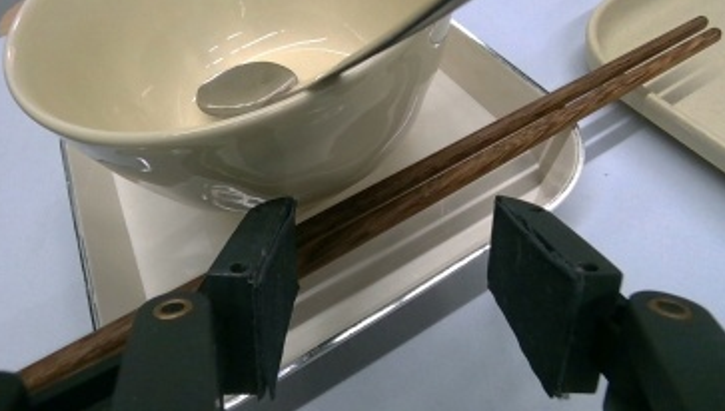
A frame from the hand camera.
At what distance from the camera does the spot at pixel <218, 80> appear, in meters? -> 0.162m
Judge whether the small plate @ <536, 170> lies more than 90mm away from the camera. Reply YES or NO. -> YES
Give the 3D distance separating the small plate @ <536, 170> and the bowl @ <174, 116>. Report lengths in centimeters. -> 12.8cm
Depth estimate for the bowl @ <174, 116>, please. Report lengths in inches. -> 6.1in
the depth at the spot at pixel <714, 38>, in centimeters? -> 13.5cm
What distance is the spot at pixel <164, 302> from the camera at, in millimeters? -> 63mm
